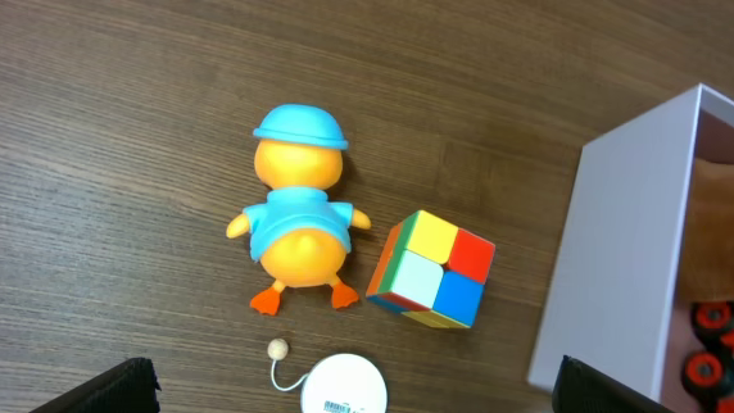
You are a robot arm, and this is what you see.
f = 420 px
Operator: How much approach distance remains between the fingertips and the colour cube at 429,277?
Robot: Around 117 mm
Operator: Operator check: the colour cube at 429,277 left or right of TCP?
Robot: Right
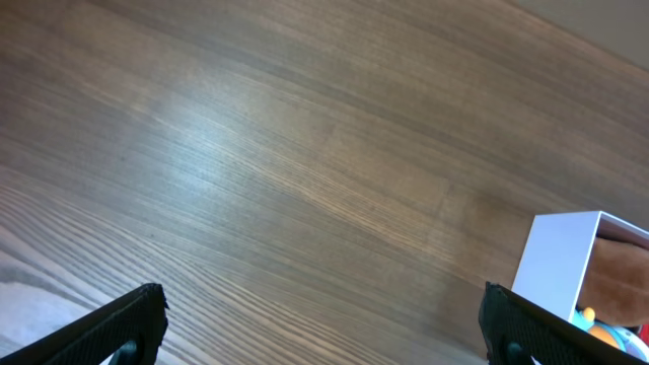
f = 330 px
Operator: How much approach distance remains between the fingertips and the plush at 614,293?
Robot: Around 183 mm
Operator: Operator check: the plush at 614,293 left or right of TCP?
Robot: Right
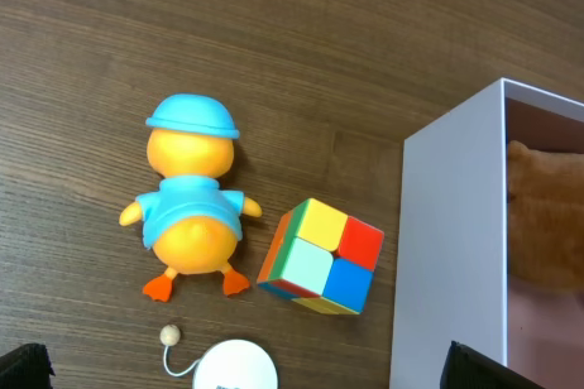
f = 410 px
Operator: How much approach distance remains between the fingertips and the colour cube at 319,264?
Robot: Around 117 mm
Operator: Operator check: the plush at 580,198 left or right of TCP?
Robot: Right
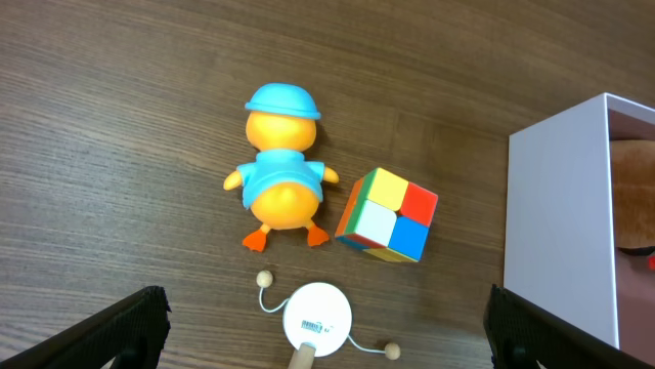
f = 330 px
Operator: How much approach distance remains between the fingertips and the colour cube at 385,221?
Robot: Around 117 mm
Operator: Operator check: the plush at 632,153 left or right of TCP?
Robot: Right
